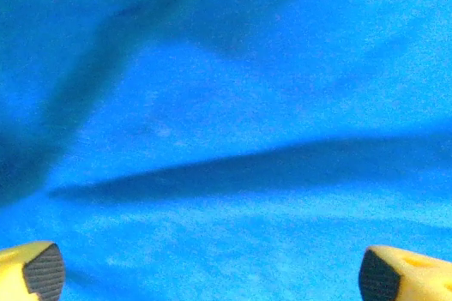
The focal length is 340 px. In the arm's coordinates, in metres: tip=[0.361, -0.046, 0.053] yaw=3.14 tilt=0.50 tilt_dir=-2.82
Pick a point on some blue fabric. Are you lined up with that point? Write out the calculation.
Blue fabric: at (224, 111)
Going straight down, the gripper lands at: (160, 197)
Error right in the picture ≈ 0.027 m
Error up in the picture ≈ 0.031 m
Picture right, in the arm's axes = (cos(yaw), sin(yaw)) = (cos(3.14), sin(3.14)) = (-1.000, 0.002)
Picture up, in the arm's axes = (-sin(yaw), cos(yaw)) = (-0.002, -1.000)
Move = error right × picture right + error up × picture up = 0.027 × (-1.000, 0.002) + 0.031 × (-0.002, -1.000) = (-0.027, -0.031) m
Target = tip + move = (0.361, -0.046) + (-0.027, -0.031) = (0.334, -0.077) m
Distance to move = √((-0.027)² + (-0.031)²) = 0.041 m
Lined up (within 0.02 m)? 0.041 ≥ 0.02, so no
